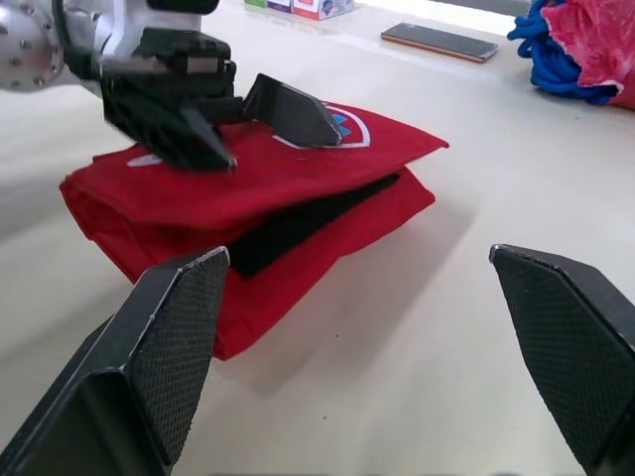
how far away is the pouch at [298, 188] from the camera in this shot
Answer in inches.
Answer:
approximately 7 inches
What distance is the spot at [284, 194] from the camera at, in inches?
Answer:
approximately 7 inches
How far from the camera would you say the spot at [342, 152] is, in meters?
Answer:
approximately 0.21 meters
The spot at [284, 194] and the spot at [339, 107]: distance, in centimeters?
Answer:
approximately 11 centimeters
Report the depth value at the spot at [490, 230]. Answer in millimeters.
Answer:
approximately 269 millimeters
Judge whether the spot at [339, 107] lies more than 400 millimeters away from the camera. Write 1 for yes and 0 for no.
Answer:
0
